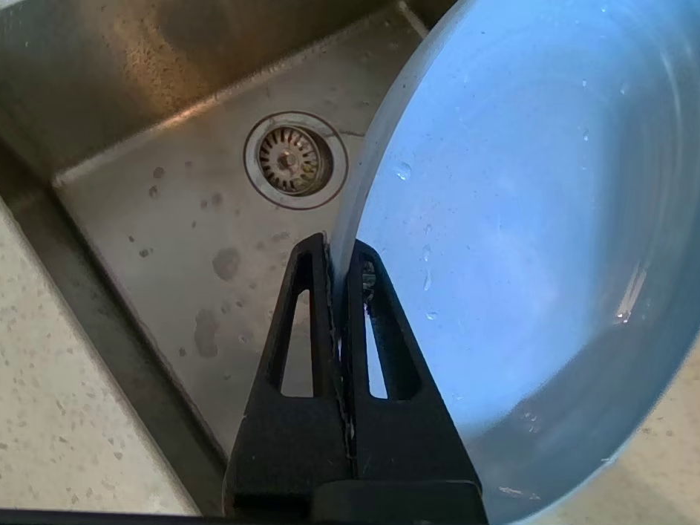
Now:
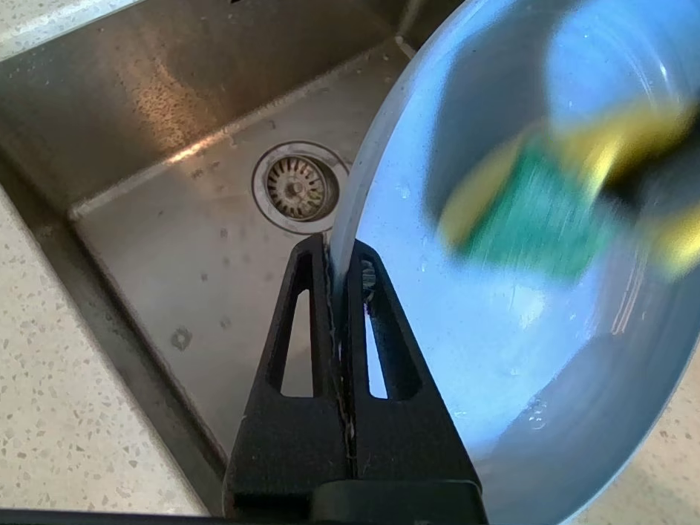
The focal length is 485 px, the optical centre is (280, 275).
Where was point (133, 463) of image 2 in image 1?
[118, 455]
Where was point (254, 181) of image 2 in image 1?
[246, 152]
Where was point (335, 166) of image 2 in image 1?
[329, 138]
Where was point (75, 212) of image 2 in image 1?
[58, 180]
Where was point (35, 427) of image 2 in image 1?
[16, 418]
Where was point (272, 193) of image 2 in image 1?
[264, 165]
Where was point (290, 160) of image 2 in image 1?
[284, 131]
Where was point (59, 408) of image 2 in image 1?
[41, 398]
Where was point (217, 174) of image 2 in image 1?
[207, 143]
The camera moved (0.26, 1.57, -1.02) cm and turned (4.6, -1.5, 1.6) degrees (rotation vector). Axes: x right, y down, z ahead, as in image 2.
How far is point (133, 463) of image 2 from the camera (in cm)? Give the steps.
Same point in image 1: (118, 455)
Lens distortion: small
With the camera's turn undone = (118, 455) rotated by (-4.6, 1.5, -1.6) degrees = (132, 503)
Shift in y = 503 - 463 = 40 px
Pixels from centre = 503 - 275 = 228 px
Depth = (focal length × move down - pixels from centre × move ahead) / shift = (485 × 1.57 - 228 × (-1.02)) / 40 = (761.45 - (-232.56)) / 40 = 994.01 / 40 = 24.9 cm
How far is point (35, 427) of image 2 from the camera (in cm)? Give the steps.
Same point in image 1: (16, 418)
Lens distortion: small
With the camera's turn undone = (16, 418) rotated by (-4.6, 1.5, -1.6) degrees = (30, 466)
Shift in y = 466 - 427 = 39 px
Pixels from centre = 466 - 275 = 191 px
Depth = (focal length × move down - pixels from centre × move ahead) / shift = (485 × 1.57 - 191 × (-1.02)) / 39 = (761.45 - (-194.82)) / 39 = 956.27 / 39 = 24.5 cm
